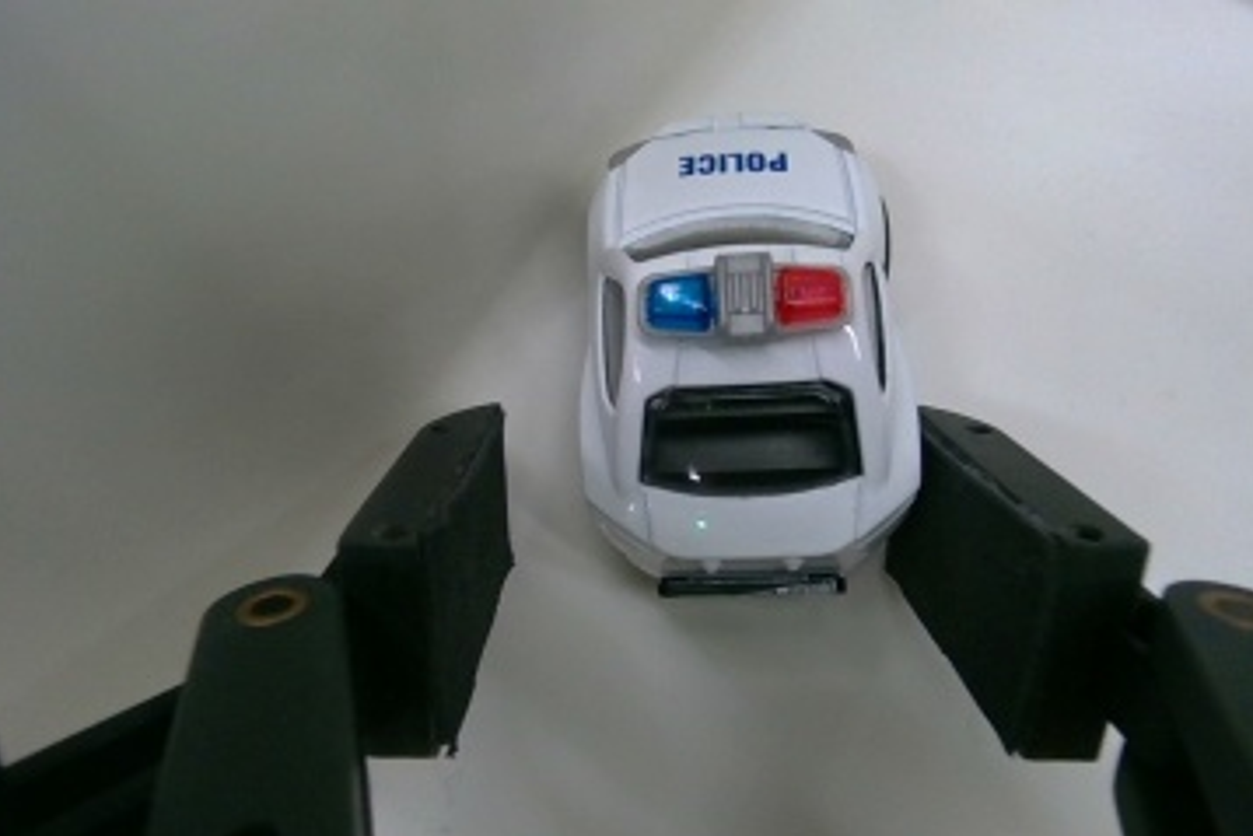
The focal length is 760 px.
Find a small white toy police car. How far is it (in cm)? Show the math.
Position in the image: (747, 397)
Edge pixels: (741, 117), (754, 589)
Size in the image = sqrt((754 - 741)**2 + (589 - 117)**2) = 472 px
Physical size ~ 5.5 cm
Depth = focal length * physical size / size in the image = 760 * 5.5 / 472 = 8.9 cm
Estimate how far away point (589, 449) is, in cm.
8.6
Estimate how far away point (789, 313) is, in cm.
8.1
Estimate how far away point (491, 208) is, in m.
0.107
